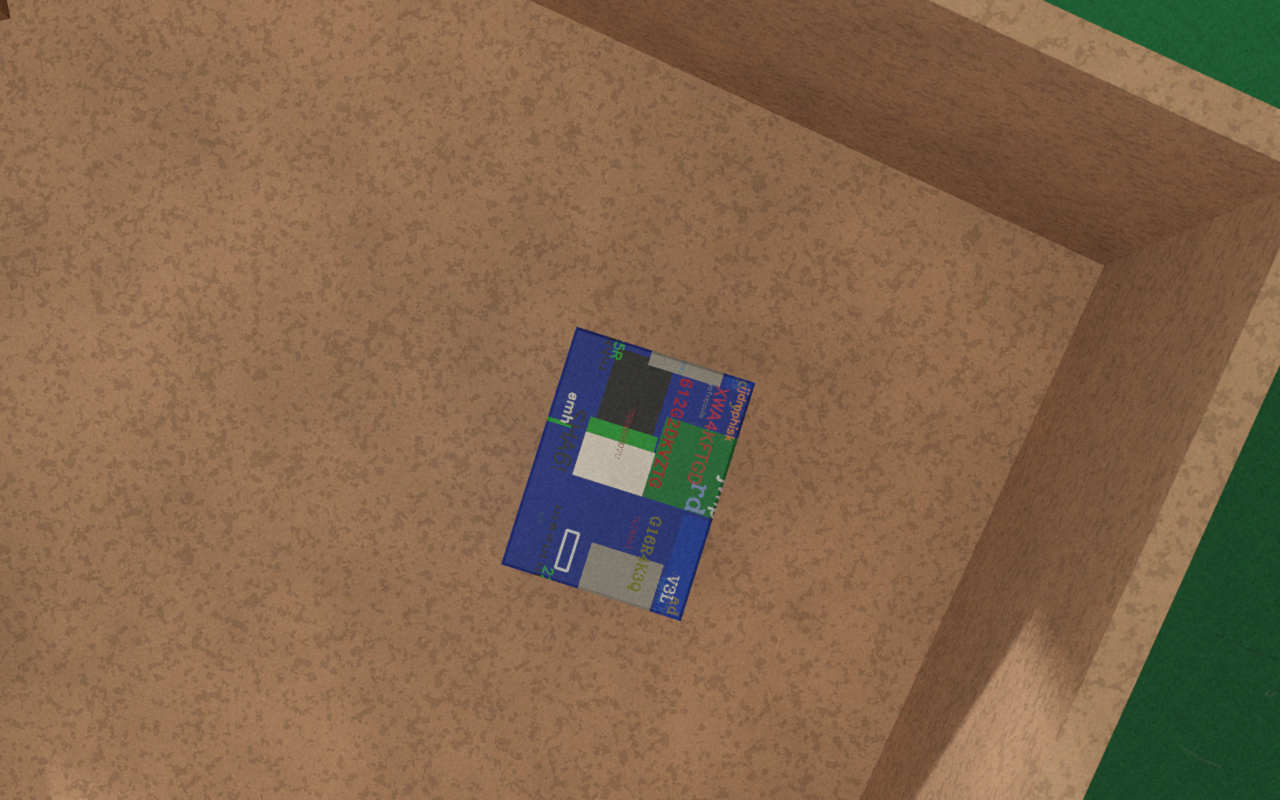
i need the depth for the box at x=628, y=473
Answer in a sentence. The range from the camera to the box at x=628, y=473 is 48.5 cm.
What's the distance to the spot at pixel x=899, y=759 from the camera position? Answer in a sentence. Measured from the camera, the spot at pixel x=899, y=759 is 50.7 cm away.
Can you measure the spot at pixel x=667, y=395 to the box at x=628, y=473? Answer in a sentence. Going straight from the spot at pixel x=667, y=395 to the box at x=628, y=473 covers 2.3 cm.
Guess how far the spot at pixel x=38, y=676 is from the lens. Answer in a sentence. In this image, the depth of the spot at pixel x=38, y=676 is roughly 53.6 cm.
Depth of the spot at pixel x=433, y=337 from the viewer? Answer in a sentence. Along the camera's viewing axis, the spot at pixel x=433, y=337 is 53.9 cm out.
